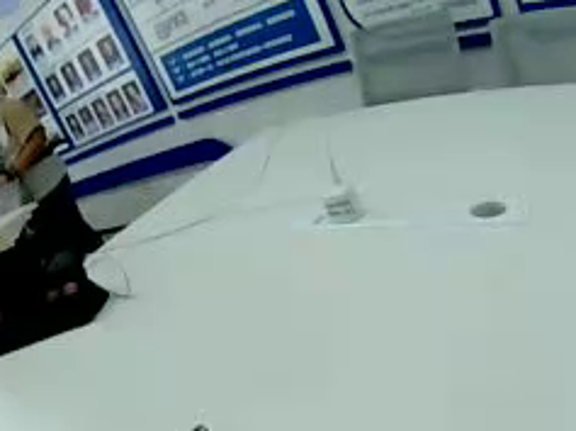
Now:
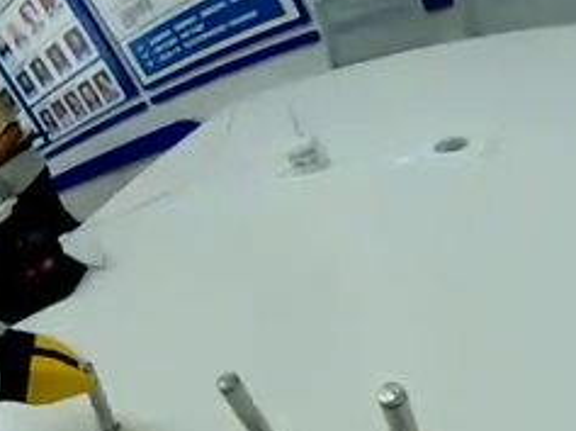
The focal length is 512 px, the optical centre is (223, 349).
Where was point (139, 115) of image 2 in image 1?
[166, 129]
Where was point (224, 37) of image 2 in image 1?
[258, 59]
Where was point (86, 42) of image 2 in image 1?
[118, 51]
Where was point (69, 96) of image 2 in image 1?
[97, 103]
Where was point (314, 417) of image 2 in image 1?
out of view
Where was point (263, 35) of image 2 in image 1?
[297, 60]
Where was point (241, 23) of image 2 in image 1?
[276, 46]
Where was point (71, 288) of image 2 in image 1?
[91, 315]
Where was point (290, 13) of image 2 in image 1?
[325, 40]
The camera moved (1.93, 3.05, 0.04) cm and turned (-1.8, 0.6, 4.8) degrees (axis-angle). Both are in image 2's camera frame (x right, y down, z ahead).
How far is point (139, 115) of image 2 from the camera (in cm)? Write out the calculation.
In image 1: (166, 129)
Lens distortion: too large to triangulate
Depth: about 293.0 cm
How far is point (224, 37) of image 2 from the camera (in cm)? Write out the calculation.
In image 1: (258, 59)
Lens distortion: too large to triangulate
Depth: about 225.3 cm
